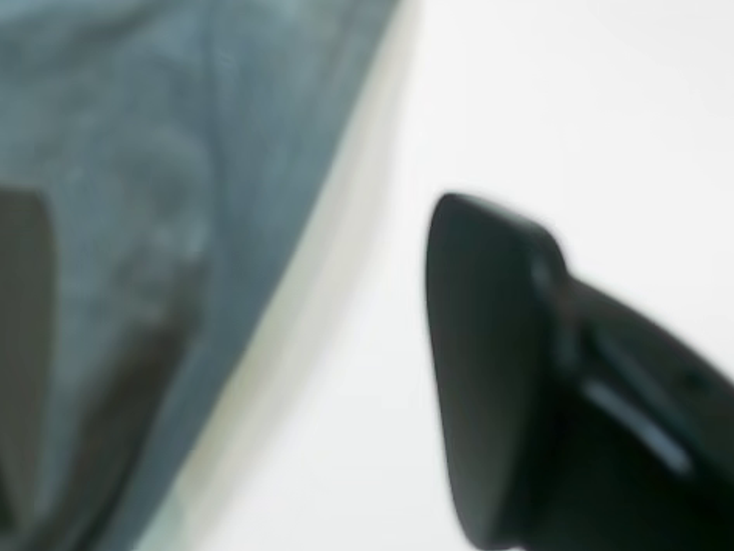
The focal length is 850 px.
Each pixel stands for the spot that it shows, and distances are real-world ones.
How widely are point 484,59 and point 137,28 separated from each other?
0.085 m

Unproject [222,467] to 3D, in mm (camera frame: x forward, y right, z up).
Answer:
(181, -32, -42)

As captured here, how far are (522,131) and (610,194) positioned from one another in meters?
0.025

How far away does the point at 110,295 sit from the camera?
0.185 m

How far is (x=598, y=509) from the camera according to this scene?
82mm

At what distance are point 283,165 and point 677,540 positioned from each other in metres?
0.142

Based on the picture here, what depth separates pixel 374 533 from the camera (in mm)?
181

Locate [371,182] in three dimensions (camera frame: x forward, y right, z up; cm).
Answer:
(20.3, 0.0, 2.2)

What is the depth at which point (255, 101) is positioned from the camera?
203 mm

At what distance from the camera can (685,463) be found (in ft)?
0.234

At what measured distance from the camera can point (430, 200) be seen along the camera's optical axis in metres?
0.202

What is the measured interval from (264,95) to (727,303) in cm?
11.4

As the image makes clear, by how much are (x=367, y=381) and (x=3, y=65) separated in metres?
0.117

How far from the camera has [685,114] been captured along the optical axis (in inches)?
8.44

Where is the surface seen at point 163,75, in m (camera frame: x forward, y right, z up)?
(0.206, -0.050, 0.049)

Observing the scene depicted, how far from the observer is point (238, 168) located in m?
0.199

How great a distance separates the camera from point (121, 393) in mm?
179
